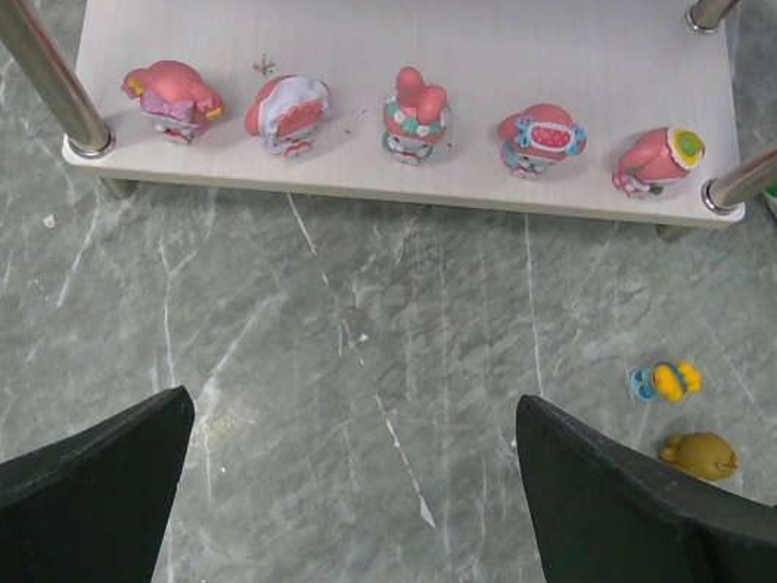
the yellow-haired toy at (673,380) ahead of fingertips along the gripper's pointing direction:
16.6 centimeters
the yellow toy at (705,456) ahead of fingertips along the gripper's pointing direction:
11.9 centimeters
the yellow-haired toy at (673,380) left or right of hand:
Right
